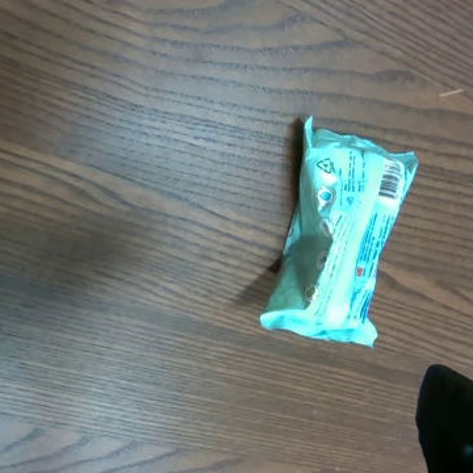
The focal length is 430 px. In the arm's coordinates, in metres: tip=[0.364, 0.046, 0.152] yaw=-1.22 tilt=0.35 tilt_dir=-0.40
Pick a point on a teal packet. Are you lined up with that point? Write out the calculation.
Teal packet: at (358, 176)
Spot straight below the gripper: (120, 241)
Error right in the image ≈ 0.130 m
Error up in the image ≈ 0.039 m
Image right, in the arm's axes = (cos(yaw), sin(yaw)) = (cos(-1.22), sin(-1.22)) = (0.344, -0.939)
Image up, in the arm's axes = (-sin(yaw), cos(yaw)) = (0.939, 0.344)
Move = error right × image right + error up × image up = 0.130 × (0.344, -0.939) + 0.039 × (0.939, 0.344) = (0.081, -0.109) m
New position = tip + move = (0.364, 0.046) + (0.081, -0.109) = (0.445, -0.063) m
Length of the move = √(0.081² + (-0.109)²) = 0.136 m
Lined up (within 0.02 m)? 0.136 ≥ 0.02, so no
